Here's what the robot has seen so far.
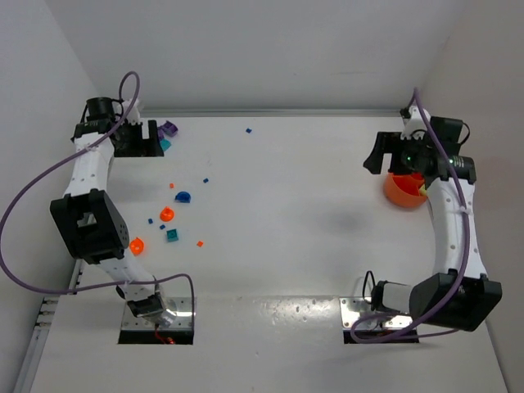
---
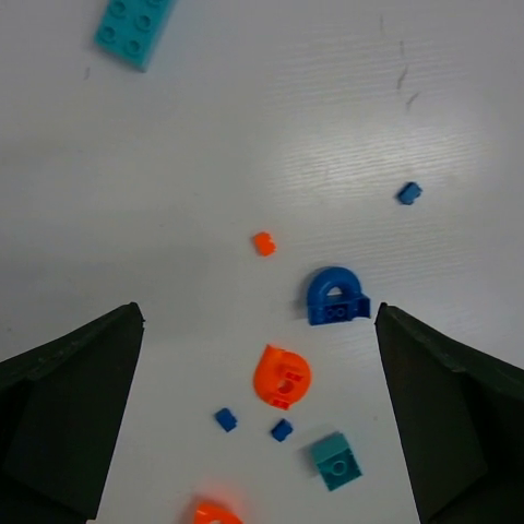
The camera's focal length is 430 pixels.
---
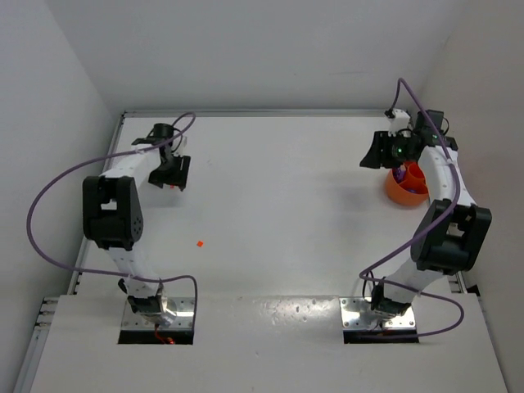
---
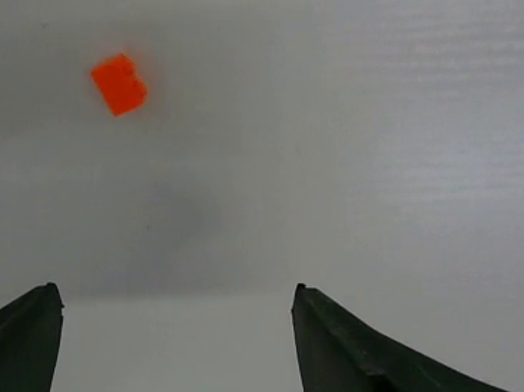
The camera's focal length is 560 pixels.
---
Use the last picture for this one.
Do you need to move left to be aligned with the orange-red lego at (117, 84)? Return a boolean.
true
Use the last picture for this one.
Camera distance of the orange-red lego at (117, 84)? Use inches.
~6.8 inches
